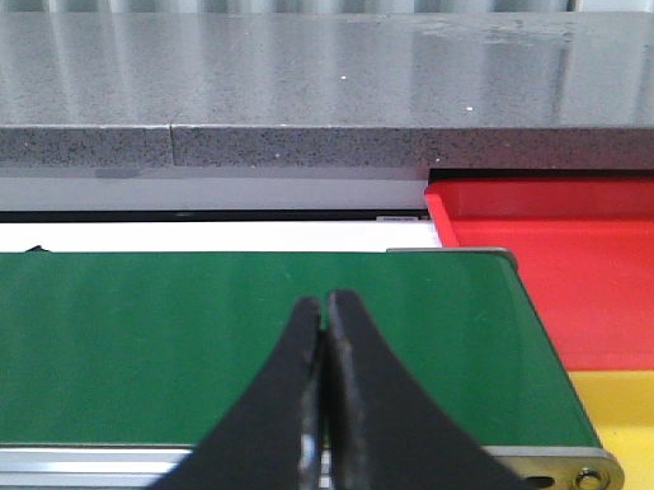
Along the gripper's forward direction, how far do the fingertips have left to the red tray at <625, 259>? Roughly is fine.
roughly 33 centimeters

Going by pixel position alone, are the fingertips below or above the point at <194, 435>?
above

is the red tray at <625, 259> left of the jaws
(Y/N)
N

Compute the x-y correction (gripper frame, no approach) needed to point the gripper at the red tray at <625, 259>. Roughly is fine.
right: 24 centimeters / down: 17 centimeters

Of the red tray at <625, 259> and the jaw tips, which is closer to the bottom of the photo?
the jaw tips

